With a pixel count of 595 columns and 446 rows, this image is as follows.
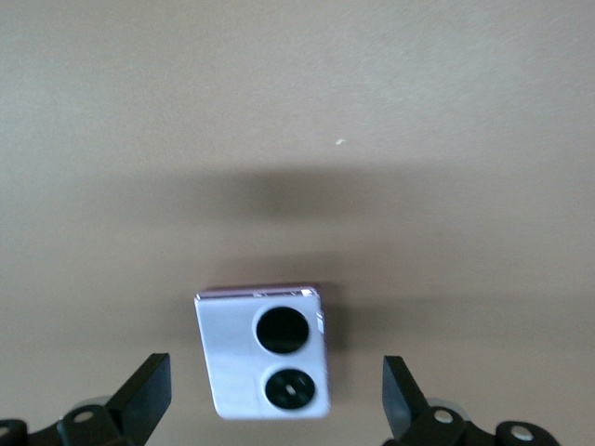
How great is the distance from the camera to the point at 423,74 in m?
0.18

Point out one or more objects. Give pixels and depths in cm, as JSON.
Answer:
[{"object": "lilac-white phone", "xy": [264, 350], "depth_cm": 21.3}]

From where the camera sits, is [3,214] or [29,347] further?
[29,347]

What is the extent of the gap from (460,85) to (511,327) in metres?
0.14

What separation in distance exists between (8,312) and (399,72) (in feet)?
0.95

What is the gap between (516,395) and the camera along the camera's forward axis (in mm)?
221

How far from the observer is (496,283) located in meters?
0.20

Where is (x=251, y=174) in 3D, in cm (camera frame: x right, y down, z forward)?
(-2.8, -3.0, 20.5)

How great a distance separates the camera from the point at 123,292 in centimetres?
23.1

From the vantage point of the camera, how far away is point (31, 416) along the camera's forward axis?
262 mm

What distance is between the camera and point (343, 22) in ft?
0.59

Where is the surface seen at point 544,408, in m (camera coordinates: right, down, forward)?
(0.151, 0.112, 0.221)

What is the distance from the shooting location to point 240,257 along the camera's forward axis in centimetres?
21.8

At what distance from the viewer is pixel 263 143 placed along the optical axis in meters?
0.20

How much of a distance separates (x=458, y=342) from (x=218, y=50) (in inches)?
8.51

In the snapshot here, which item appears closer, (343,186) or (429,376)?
(343,186)

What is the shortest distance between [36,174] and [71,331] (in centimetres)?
10.6
